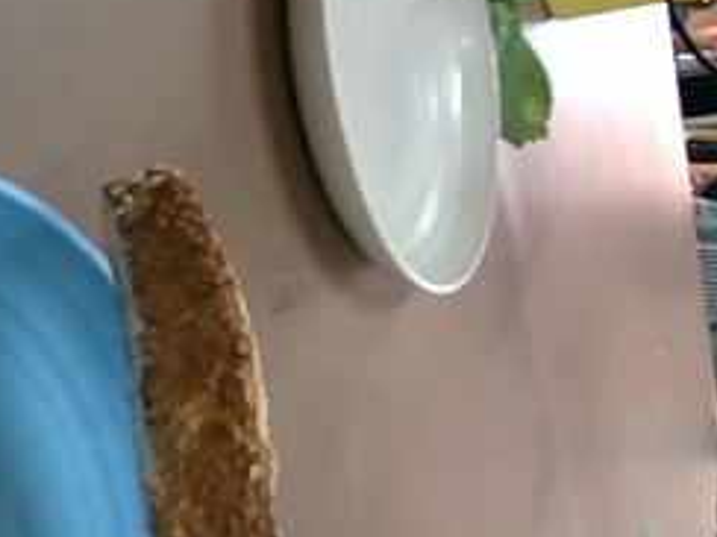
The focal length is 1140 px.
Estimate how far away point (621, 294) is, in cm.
100.3
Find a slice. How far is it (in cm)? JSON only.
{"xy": [204, 476], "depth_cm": 13.4}
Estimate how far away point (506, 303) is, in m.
0.67
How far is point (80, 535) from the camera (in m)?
0.29
